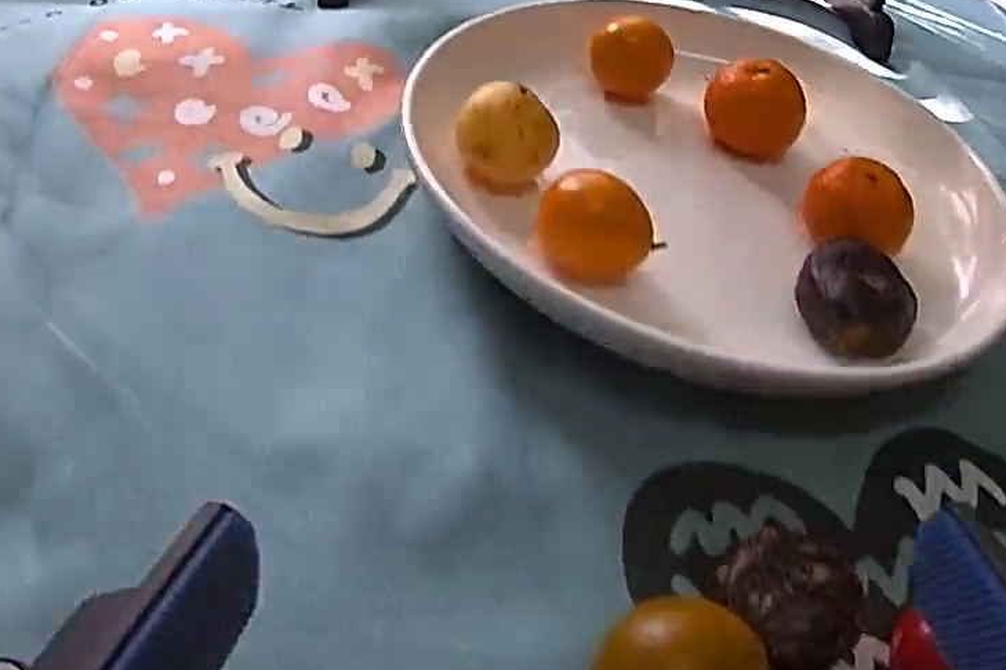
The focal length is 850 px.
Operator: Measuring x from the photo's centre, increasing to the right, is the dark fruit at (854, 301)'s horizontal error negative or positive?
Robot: positive
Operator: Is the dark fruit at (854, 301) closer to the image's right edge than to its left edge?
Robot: yes
